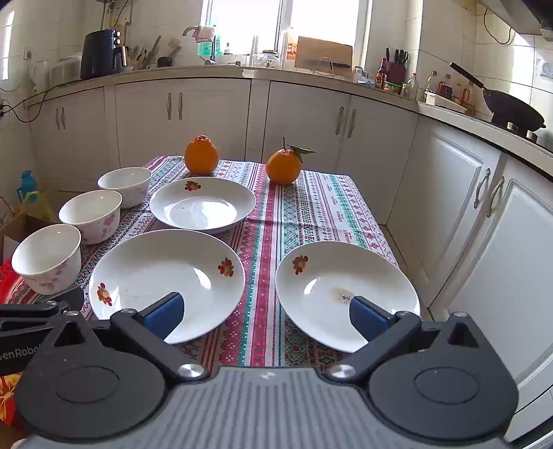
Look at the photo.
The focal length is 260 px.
I need the width of the orange at (200, 155). Use a full sentence.
Answer: The span of the orange at (200, 155) from edge to edge is 8.0 cm.
I'm trying to figure out if the small bowl at (131, 178) or the white bowl at (47, 259) is closer to the camera. Which? Use a full sentence.
Answer: Of the two, the small bowl at (131, 178) and the white bowl at (47, 259), the one nearest the camera is the white bowl.
Which is further into the scene, the white plate at (154, 264) or the orange at (200, 155)? Use a full sentence.
Answer: Of the white plate at (154, 264) and the orange at (200, 155), the more distant from the viewpoint is the orange.
